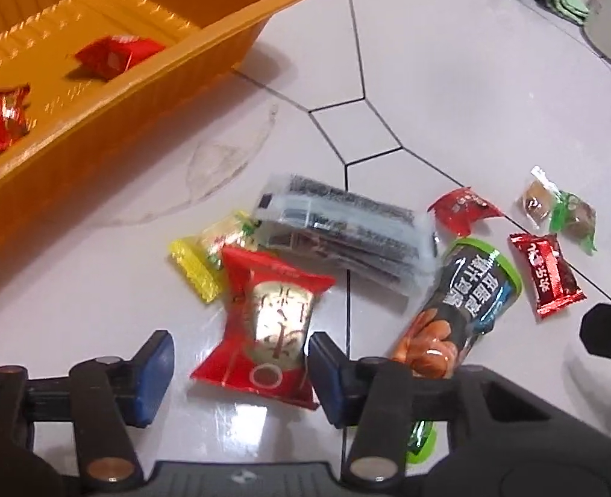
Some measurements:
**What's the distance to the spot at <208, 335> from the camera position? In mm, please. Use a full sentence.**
Relative to the camera, the spot at <208, 335> sits at a depth of 195 mm.

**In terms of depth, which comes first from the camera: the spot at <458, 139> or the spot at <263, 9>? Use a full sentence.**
Between the spot at <458, 139> and the spot at <263, 9>, the lens is nearest to the spot at <263, 9>.

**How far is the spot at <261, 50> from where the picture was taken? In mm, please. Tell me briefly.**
The spot at <261, 50> sits 294 mm from the camera.

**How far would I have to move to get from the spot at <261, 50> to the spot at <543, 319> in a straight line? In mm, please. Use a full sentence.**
From the spot at <261, 50> to the spot at <543, 319> it is 256 mm.

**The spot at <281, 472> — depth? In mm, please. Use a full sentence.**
The spot at <281, 472> has a depth from the camera of 62 mm.

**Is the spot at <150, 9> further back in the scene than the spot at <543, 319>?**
yep

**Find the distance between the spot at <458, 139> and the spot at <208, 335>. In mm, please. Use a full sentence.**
The distance from the spot at <458, 139> to the spot at <208, 335> is 211 mm.

